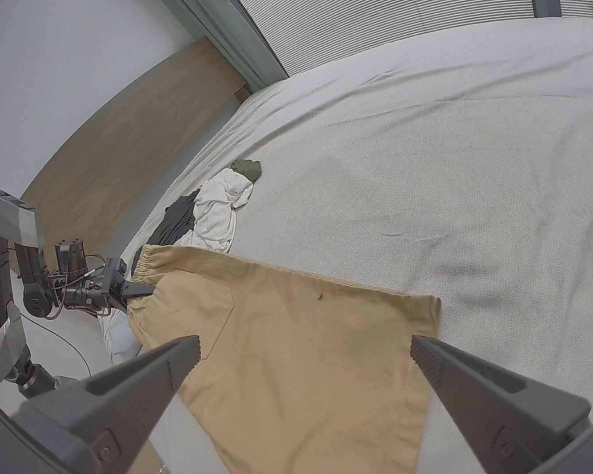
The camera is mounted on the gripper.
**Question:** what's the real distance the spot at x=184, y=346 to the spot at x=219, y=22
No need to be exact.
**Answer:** About 146 centimetres.

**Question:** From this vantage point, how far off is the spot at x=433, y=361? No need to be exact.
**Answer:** About 8 centimetres.

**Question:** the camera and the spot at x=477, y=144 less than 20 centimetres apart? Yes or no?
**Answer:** No.

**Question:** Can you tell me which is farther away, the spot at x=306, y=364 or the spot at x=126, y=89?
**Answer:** The spot at x=126, y=89.

